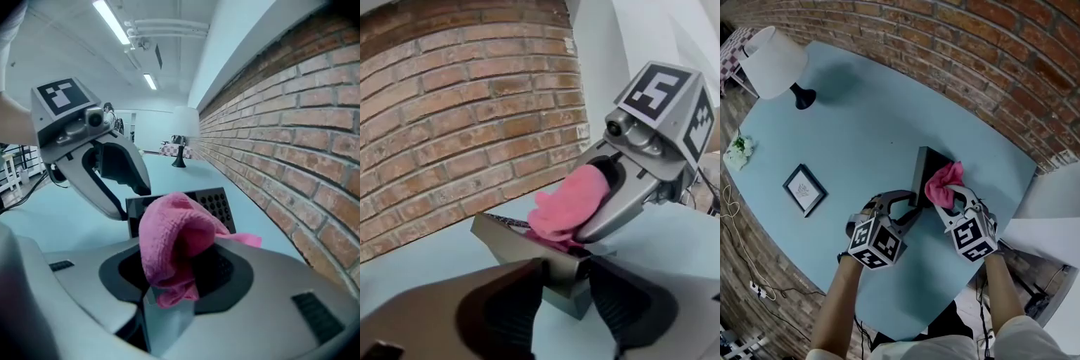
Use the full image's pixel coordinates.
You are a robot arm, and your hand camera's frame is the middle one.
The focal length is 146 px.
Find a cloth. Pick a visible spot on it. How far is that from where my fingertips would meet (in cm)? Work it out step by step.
Where the fingertips would meet: at (565, 256), depth ≈ 11.0 cm
Cloth: at (566, 207), depth ≈ 12.7 cm
Forward = object depth − fingertip depth = 12.7 − 11.0 = 1.7 cm
Right of the fingertips ≈ 0.1 cm
Down from the fingertips ≈ -3.7 cm
Distance = √(forward² + right² + down²) = √(1.7² + 0.1² + (-3.7)²) = 4.1 cm
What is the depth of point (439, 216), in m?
0.348
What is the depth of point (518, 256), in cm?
11.5
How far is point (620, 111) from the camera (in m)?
0.131
